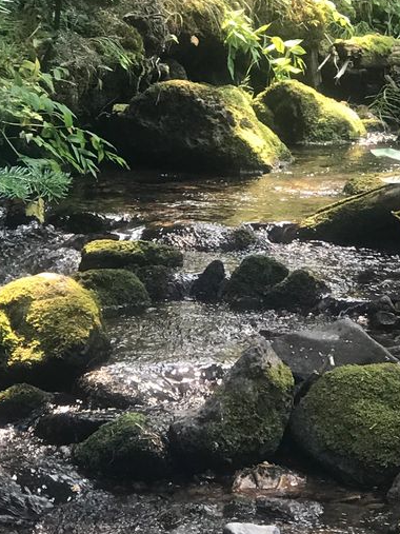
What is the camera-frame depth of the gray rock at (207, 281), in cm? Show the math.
Opposite edges: (213, 260), (213, 302)
Real size parallel to the image plane ≈ 30.7 cm
Size in the image = 302 - 260 = 42 px
Focal length ≈ 910 px
Distance = focal length * real size / size in the image = 910 * 30.7 / 42 = 665.2 cm
